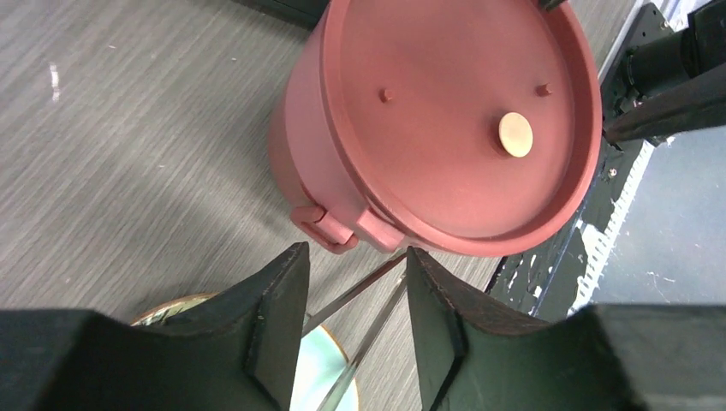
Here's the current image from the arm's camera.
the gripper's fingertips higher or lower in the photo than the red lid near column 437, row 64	lower
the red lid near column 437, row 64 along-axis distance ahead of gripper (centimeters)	6.8
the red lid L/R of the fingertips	right
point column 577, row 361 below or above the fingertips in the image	below
